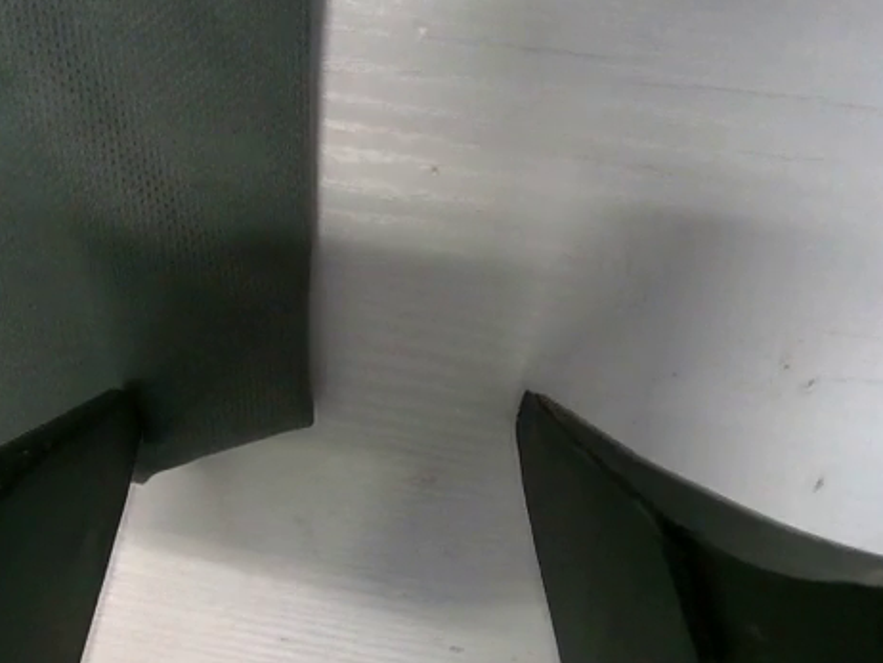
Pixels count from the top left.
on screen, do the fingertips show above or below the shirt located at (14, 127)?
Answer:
below
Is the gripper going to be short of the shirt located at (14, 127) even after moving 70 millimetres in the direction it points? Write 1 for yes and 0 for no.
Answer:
0
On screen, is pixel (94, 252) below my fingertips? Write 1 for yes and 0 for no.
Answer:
0
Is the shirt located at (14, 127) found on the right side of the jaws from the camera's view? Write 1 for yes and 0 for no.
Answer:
0
